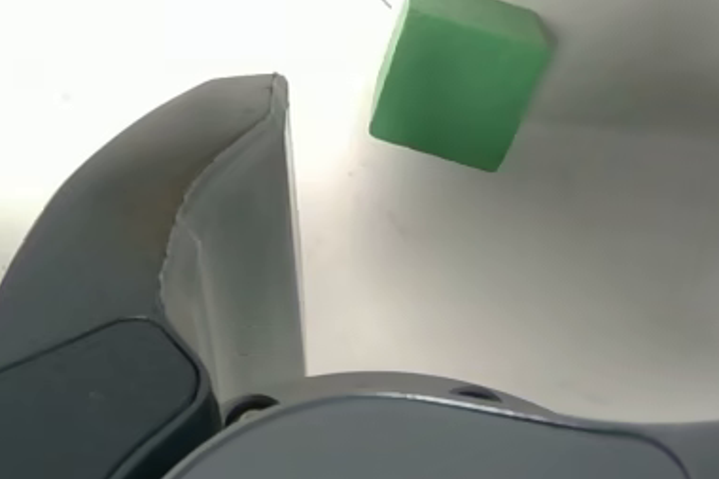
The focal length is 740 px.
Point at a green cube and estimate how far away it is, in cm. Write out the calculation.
Position in the image: (468, 53)
Edges: (386, 53), (529, 98)
Span in the image = √((529 − 386)² + (98 − 53)²) = 150 px
Actual span ≈ 4.1 cm
Distance = focal length × actual span / span in the image = 740 × 4.1 / 150 = 20.2 cm
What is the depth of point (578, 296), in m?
0.276
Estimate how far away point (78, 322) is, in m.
0.075
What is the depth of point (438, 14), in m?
0.198
